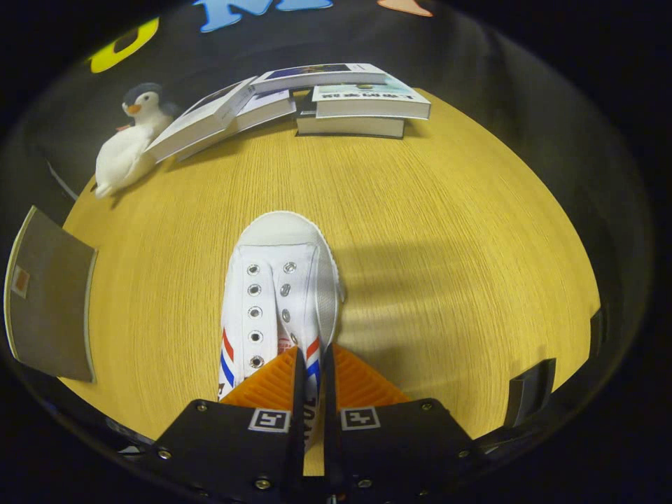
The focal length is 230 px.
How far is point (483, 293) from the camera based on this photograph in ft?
0.597

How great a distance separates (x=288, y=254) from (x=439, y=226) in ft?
0.511

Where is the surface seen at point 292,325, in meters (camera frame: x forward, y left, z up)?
(0.138, 0.027, -0.054)

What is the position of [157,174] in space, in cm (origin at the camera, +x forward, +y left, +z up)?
(31.5, 33.2, 17.6)

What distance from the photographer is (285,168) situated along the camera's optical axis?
27.5cm

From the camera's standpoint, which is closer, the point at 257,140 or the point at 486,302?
the point at 486,302

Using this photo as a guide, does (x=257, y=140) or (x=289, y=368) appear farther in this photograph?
(x=257, y=140)

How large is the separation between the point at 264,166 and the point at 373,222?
0.573 ft

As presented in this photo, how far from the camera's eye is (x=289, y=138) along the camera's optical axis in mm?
314

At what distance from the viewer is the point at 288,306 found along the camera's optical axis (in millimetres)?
144

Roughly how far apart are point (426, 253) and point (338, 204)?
106mm

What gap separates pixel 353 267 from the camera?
0.203 meters

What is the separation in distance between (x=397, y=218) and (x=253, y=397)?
21.2 cm

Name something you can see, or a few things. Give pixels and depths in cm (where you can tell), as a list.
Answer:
- grey flat panel (50, 304)
- wooden table (455, 230): 21.6 cm
- plush penguin (129, 140)
- white canvas shoe (278, 286): 15.4 cm

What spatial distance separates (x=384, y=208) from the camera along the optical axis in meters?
0.233

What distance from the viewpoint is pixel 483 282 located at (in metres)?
0.187

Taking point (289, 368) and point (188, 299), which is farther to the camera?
point (188, 299)

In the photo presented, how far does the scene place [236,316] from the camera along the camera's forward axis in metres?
0.144
